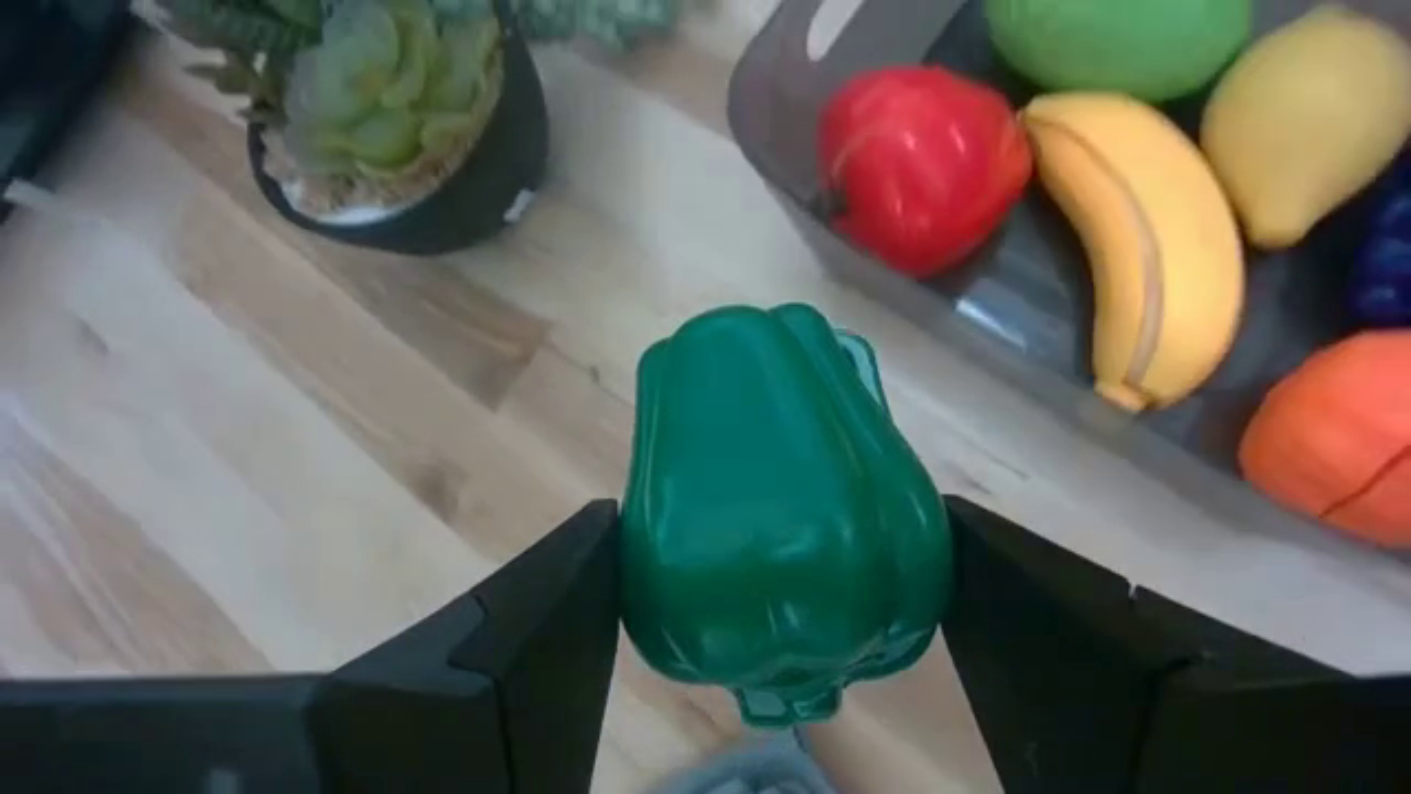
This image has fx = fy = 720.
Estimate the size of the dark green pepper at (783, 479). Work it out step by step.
Physical size ~ 5.9 cm
Edges: (777, 305), (793, 724)
Size in the image = sqrt((793 - 777)**2 + (724 - 305)**2) = 419 px
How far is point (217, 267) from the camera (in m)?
0.313
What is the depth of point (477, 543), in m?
0.260
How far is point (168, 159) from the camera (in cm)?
33.1
